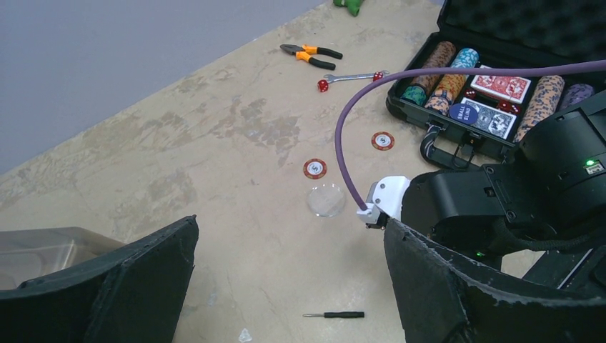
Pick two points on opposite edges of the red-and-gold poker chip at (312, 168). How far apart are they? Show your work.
Physical span ≈ 4.0 cm
Edges: (303, 168), (326, 168)
Span in pixels = 326 − 303 = 23 px
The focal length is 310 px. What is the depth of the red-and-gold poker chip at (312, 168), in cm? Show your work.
Depth = focal length × physical span / span in pixels = 310 × 4.0 / 23 = 53.9 cm
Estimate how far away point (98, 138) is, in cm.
60.1
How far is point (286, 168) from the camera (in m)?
0.530
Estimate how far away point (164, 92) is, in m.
0.655
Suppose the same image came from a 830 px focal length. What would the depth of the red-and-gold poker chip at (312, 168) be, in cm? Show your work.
Depth = focal length × physical span / span in pixels = 830 × 4.0 / 23 = 144.3 cm
